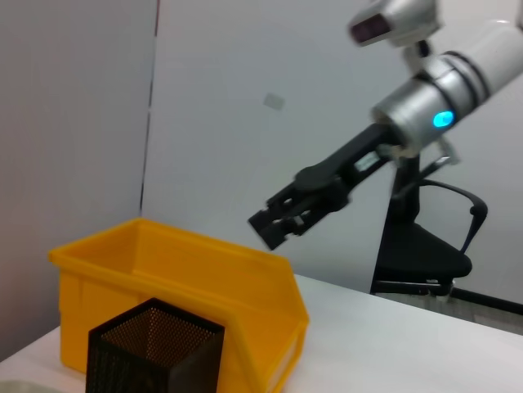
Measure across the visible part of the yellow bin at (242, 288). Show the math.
Actual span ≈ 24.2 cm
Edges: (59, 287), (307, 324)
Span in pixels = sqrt((307 - 59)^2 + (324 - 287)^2) = 251 px
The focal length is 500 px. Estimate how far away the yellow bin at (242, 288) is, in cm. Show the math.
Depth = focal length * actual span / span in pixels = 500 * 24.2 / 251 = 48.2 cm
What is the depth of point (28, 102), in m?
0.533
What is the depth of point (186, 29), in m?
0.790
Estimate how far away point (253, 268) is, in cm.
52.3
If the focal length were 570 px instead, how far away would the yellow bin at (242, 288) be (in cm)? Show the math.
Depth = focal length * actual span / span in pixels = 570 * 24.2 / 251 = 55.0 cm
